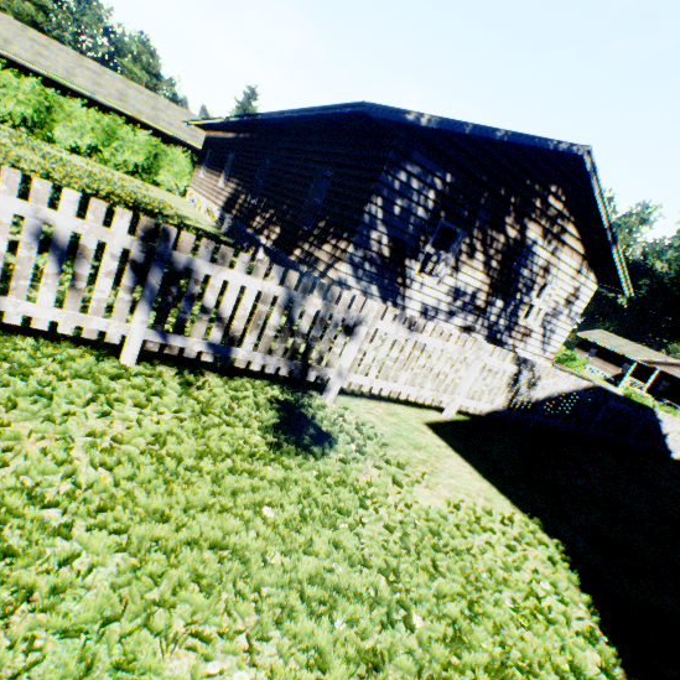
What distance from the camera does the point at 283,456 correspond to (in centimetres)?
361

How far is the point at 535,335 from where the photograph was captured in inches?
546

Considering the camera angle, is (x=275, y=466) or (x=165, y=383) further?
(x=165, y=383)

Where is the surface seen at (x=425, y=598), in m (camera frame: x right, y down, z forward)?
(0.59, 1.79, 2.72)

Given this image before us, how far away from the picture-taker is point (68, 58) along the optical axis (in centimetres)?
2566

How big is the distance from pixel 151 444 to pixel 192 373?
1.38 metres

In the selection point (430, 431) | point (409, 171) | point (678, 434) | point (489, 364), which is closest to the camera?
point (430, 431)

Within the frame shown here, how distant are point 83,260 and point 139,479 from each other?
2.00 meters

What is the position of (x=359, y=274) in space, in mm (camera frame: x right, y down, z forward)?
(457, -1548, 9406)

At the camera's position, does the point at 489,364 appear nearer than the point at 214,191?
Yes

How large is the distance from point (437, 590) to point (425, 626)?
1.50 feet

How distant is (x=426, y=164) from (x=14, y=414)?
880 centimetres

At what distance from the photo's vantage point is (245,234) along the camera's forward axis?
15.0 m

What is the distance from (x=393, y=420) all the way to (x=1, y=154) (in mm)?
14464

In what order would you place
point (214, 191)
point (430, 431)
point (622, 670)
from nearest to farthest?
1. point (622, 670)
2. point (430, 431)
3. point (214, 191)

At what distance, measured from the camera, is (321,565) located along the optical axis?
2561 mm

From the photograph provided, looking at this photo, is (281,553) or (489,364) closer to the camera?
(281,553)

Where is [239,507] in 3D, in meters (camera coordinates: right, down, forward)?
(-0.68, 1.14, 2.66)

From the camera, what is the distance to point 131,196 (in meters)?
15.9

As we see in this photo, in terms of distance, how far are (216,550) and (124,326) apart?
235 cm

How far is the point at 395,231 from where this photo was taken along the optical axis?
938cm

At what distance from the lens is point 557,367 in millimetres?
45192

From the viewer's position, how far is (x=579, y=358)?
48790 mm
